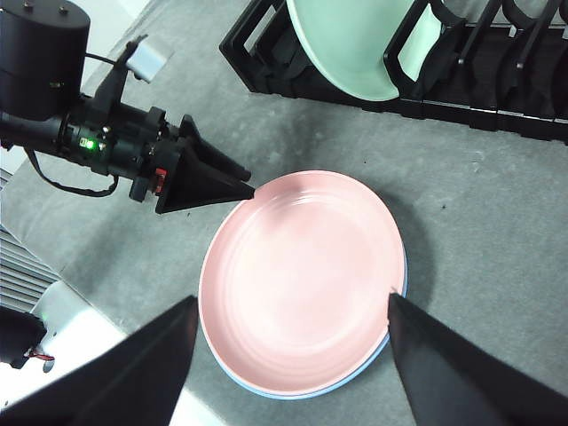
Operator: Tool tip moves 20 centimetres along its heading. Still short of the rack at x=497, y=106 afterwards? Yes or no?
Robot: yes
Operator: lateral offset of the rack at x=497, y=106 from the gripper fingers? In cm, please.
Robot: Centering the tool tip on the rack at x=497, y=106 calls for a sideways translation of 18 centimetres to the right.
Operator: Which one, up or down in the camera frame, makes the tool point straight at the rack at x=497, y=106?
Robot: In the gripper's camera frame, the direction toward the rack at x=497, y=106 is up.
